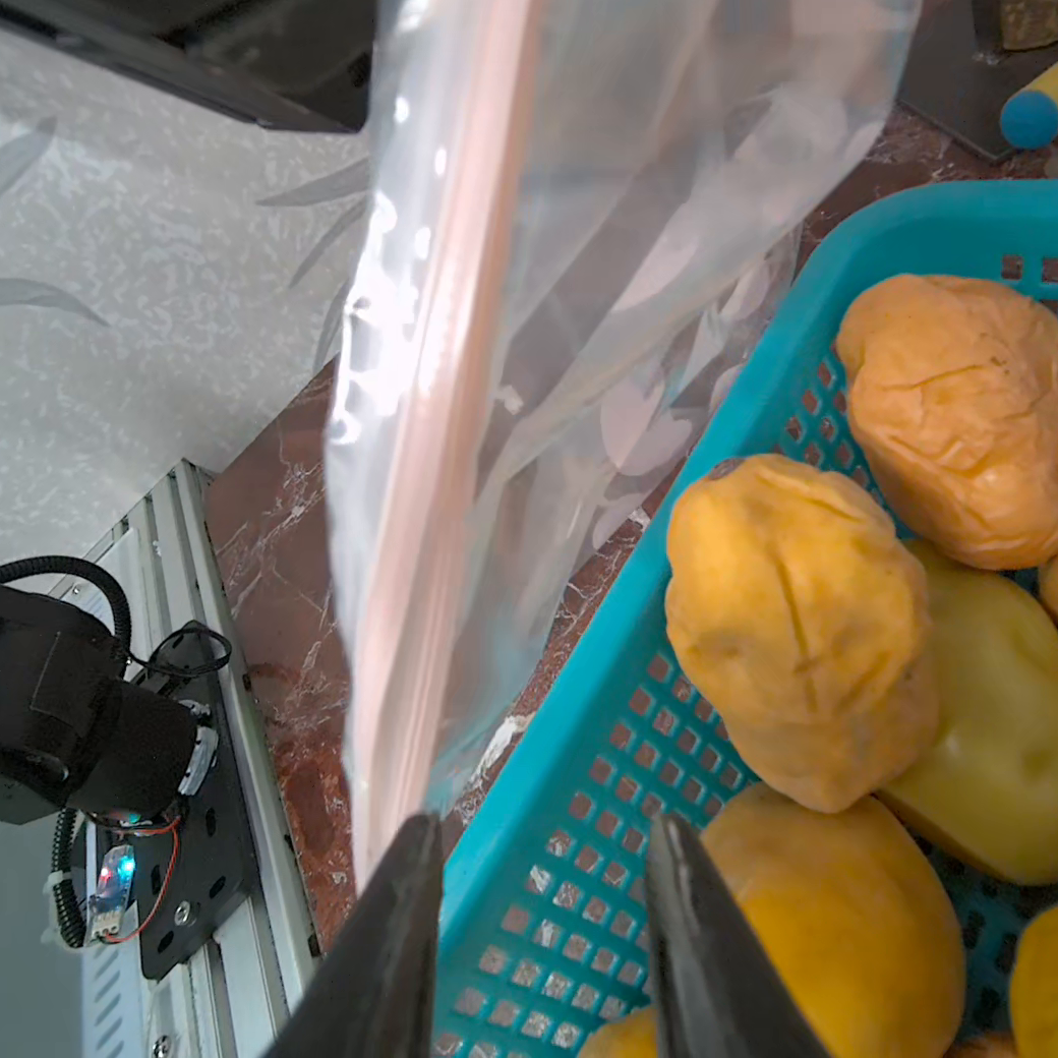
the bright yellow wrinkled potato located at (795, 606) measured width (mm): 58
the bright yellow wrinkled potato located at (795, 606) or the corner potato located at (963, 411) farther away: corner potato
